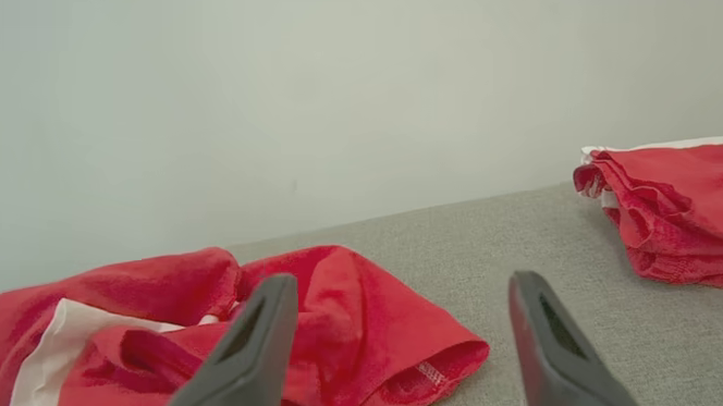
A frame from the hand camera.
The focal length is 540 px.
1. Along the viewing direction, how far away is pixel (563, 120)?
60.1 centimetres
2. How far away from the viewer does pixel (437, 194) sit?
64.7 centimetres
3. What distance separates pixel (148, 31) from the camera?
59.8 centimetres
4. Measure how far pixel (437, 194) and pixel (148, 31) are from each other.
36.3 centimetres
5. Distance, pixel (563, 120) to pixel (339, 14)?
27.6 centimetres
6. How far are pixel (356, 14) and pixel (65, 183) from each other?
40.0 centimetres
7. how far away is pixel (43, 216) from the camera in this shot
69.3 centimetres
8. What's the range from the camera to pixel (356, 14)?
57.5 centimetres
